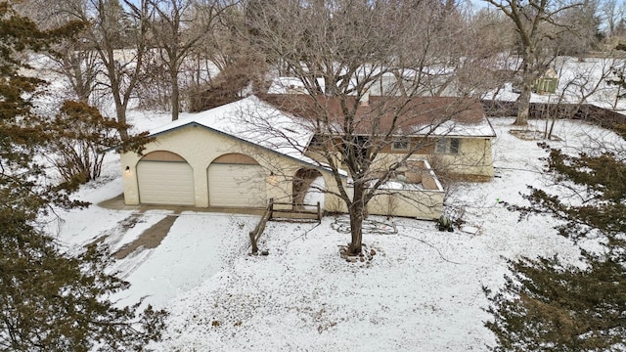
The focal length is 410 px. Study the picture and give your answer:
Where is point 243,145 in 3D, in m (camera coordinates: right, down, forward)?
(-2.72, -1.20, 15.93)

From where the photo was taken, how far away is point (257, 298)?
11.3 metres

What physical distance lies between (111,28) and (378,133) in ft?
56.3

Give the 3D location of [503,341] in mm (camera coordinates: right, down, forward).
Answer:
(3064, 2670, 6594)

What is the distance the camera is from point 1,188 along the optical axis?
19.7 ft

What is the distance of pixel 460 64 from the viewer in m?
17.4

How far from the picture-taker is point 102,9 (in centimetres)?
2081

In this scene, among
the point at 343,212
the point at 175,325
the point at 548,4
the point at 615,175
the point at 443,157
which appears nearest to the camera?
the point at 615,175

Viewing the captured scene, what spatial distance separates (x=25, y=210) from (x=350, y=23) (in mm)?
9965

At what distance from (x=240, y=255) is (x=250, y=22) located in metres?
12.9

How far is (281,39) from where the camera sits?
1166 cm

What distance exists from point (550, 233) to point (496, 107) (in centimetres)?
1937

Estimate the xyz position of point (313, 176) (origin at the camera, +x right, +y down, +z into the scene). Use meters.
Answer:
(0.03, 0.03, 21.25)

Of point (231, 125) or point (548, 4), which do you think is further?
point (548, 4)

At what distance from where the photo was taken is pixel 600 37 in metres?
52.2

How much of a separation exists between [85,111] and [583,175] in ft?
26.1

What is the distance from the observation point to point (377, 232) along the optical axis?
15.2 meters

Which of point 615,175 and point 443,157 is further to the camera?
point 443,157

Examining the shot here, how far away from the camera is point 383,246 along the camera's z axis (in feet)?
46.2

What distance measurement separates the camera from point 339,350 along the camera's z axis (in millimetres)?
9492

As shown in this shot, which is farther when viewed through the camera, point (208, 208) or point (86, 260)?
point (208, 208)

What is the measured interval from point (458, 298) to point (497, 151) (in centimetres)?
1638

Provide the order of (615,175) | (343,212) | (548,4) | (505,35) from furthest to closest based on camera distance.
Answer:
(505,35)
(548,4)
(343,212)
(615,175)
